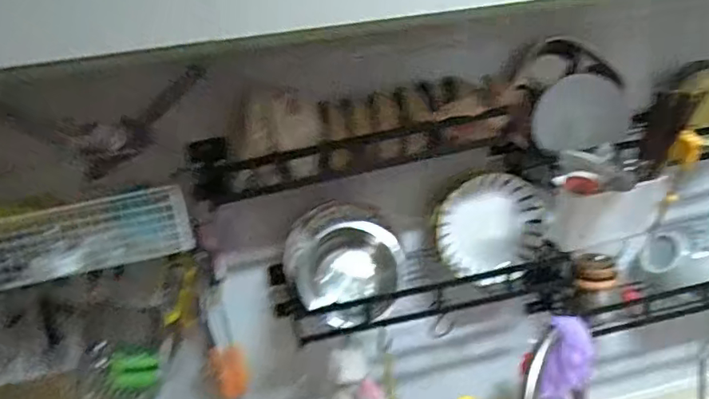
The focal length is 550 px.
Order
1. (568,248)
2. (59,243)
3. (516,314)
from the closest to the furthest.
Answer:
(59,243), (568,248), (516,314)

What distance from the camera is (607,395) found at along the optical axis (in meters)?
1.07

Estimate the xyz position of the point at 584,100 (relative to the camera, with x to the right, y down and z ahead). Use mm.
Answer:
(377, -163, 905)

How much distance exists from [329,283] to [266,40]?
0.36 meters

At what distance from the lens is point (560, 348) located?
77.6 cm

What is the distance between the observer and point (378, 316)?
79.6cm

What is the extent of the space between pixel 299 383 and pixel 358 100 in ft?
1.69

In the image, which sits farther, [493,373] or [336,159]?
[493,373]

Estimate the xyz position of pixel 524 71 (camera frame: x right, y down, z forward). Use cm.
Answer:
(27.5, -20.7, 89.1)

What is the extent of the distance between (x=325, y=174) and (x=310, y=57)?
0.518 feet

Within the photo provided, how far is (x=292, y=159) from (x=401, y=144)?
156mm

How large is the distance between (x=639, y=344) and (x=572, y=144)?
43.6cm

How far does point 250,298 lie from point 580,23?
81.7 centimetres

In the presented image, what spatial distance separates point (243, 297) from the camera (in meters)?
0.88

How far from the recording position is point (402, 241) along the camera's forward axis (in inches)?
33.38

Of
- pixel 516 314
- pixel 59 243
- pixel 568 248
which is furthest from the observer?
pixel 516 314

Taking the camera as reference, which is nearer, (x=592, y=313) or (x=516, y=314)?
(x=592, y=313)

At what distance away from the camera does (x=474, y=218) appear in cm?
87.6

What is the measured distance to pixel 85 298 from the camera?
0.86m

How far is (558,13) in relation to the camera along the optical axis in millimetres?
1073

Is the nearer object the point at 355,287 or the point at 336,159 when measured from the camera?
the point at 336,159

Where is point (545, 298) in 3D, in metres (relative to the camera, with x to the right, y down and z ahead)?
(0.342, 0.177, 0.987)

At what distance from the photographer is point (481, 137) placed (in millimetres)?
777
